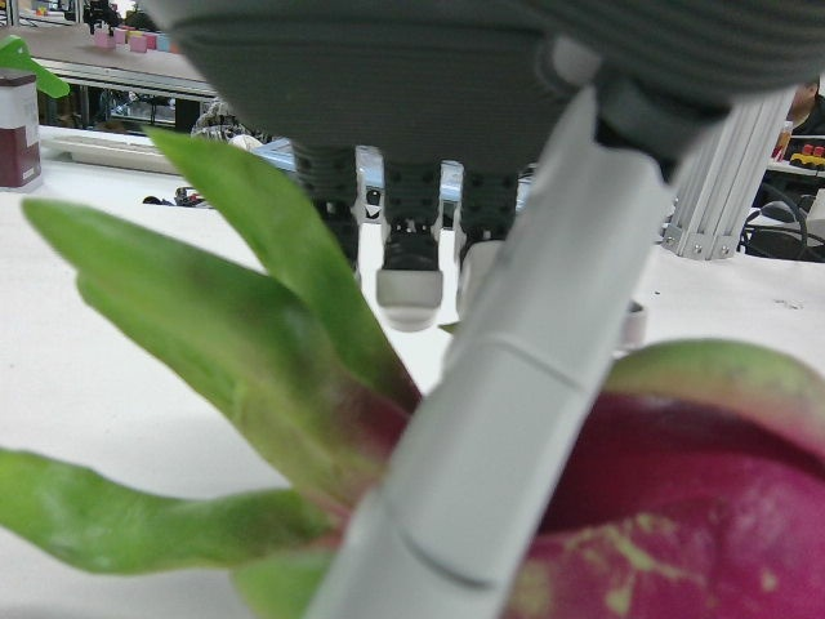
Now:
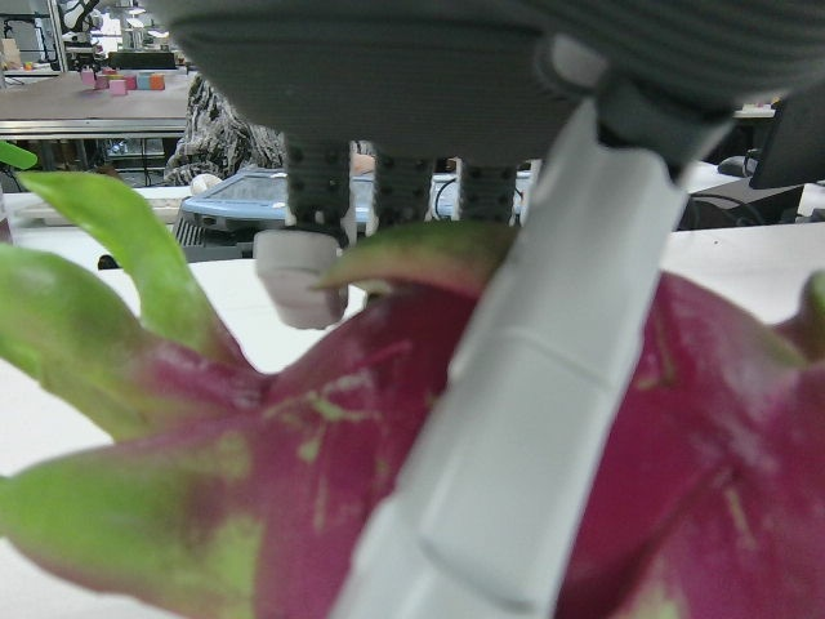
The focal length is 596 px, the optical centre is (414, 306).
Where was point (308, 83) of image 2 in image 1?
on the gripper
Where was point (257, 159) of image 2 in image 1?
hidden
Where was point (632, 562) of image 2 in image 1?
out of view
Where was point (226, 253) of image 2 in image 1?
hidden
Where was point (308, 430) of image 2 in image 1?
moved
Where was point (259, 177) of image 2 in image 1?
hidden
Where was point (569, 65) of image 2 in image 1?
on the gripper
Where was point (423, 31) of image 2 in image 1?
moved
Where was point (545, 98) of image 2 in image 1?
on the gripper
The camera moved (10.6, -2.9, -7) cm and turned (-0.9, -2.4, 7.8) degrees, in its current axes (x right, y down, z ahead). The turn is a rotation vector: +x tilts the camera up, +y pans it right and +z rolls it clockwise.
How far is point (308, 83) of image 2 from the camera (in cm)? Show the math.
Same point in image 1: it moves with the camera, so can't triangulate
Depth ≈ 8.2 cm
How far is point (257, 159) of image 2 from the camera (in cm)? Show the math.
Same point in image 1: hidden, so can't triangulate
Depth ≈ 140.6 cm
